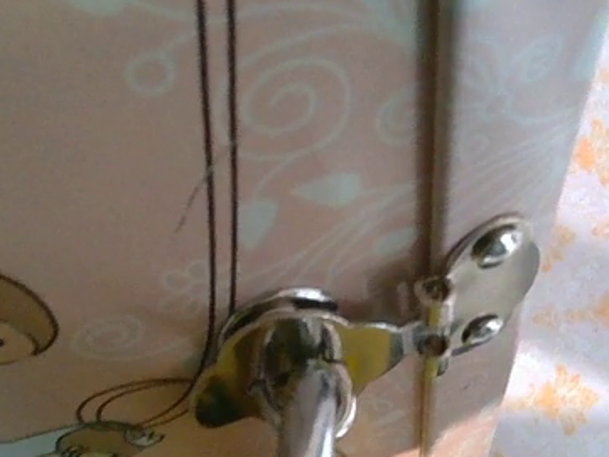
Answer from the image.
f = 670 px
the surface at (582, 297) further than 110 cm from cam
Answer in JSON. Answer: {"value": false}
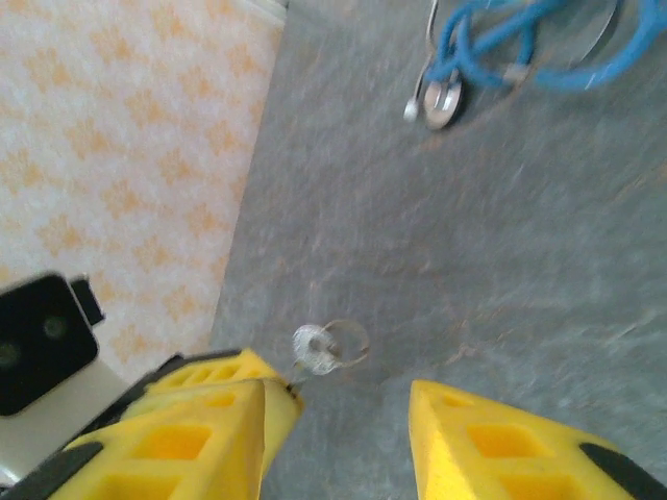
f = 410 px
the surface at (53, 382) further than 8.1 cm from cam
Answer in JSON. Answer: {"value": true}
